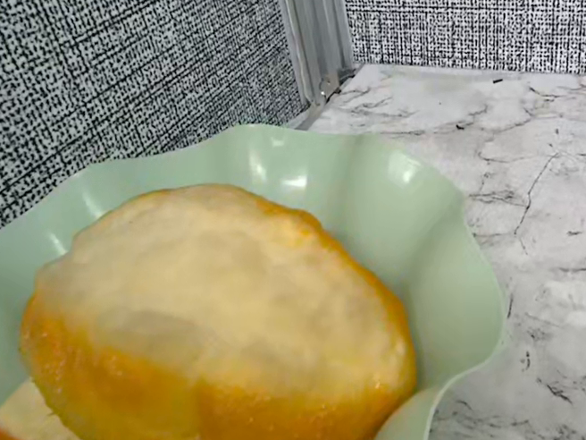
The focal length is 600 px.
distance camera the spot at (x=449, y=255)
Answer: Somewhere near 22.1 centimetres.
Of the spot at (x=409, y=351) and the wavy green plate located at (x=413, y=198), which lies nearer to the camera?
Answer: The spot at (x=409, y=351), by the look of it.
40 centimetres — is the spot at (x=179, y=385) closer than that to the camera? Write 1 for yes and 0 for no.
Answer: 1
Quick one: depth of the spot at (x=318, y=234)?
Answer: I'd say 21.3 centimetres.
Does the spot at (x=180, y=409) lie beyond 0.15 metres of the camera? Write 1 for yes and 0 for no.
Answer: 1
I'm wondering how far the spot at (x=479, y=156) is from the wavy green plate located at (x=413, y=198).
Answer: 11.8 centimetres
